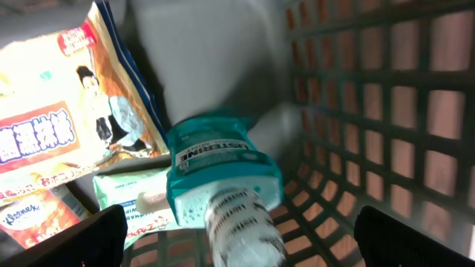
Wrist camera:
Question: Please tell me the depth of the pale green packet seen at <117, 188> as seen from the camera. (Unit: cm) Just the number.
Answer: 23.3

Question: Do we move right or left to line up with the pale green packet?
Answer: left

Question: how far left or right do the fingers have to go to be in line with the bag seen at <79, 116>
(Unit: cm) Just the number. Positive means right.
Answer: -12.5

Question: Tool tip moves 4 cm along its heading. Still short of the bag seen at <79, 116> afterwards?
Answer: yes

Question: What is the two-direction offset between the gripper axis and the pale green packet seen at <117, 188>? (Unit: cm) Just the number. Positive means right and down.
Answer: -11.8, 7.8

